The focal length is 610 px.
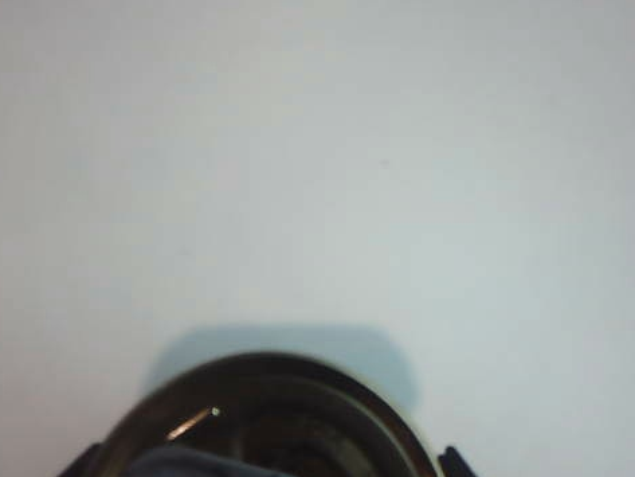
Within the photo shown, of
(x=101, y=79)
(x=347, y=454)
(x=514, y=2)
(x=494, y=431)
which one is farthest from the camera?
(x=514, y=2)

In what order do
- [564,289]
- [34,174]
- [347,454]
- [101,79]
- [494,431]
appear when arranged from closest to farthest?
1. [347,454]
2. [494,431]
3. [564,289]
4. [34,174]
5. [101,79]

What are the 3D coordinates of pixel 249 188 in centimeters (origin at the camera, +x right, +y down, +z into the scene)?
(-2.7, -2.0, 24.3)

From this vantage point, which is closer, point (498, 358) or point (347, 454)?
point (347, 454)

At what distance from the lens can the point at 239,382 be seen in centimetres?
9.2

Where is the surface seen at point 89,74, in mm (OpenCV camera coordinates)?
(-100, -72, 270)

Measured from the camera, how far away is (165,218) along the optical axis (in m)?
0.24

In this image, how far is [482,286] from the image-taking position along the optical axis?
22.4cm

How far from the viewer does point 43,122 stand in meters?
0.26

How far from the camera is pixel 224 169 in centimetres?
24.7

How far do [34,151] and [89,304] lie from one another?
74mm

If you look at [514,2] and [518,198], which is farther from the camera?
[514,2]

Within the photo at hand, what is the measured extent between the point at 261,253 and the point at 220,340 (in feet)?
0.12

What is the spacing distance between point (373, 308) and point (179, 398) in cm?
13.3

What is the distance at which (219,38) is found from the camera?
280mm

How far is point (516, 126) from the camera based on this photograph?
25.8cm

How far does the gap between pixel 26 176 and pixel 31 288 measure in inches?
1.94

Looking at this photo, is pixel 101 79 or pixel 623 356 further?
pixel 101 79

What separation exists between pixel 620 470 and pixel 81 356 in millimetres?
182

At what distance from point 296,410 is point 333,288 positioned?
135mm

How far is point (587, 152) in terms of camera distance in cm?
25.2

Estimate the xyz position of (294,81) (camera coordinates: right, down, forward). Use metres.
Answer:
(-0.010, -0.069, 0.269)

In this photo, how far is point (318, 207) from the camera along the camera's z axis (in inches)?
9.42
